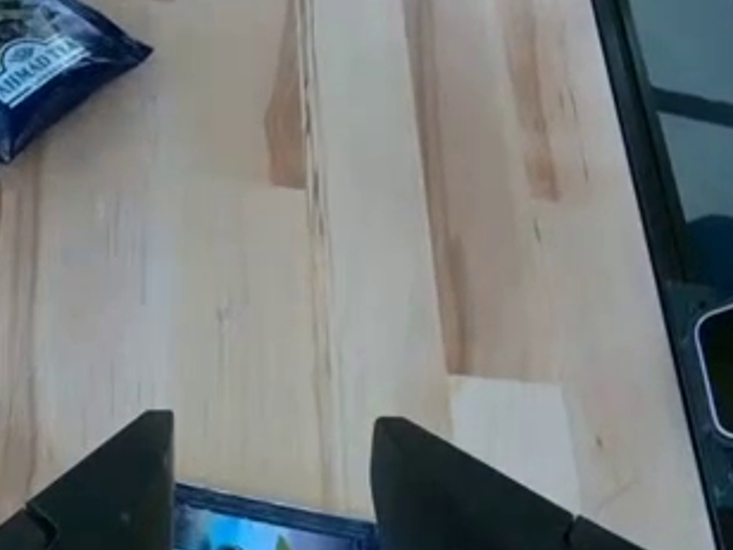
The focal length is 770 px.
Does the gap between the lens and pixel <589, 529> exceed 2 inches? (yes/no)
Yes
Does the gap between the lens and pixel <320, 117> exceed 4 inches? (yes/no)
Yes
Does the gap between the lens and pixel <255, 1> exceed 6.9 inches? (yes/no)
Yes
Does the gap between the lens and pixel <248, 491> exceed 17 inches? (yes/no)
No
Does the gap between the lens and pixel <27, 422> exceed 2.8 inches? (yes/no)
Yes
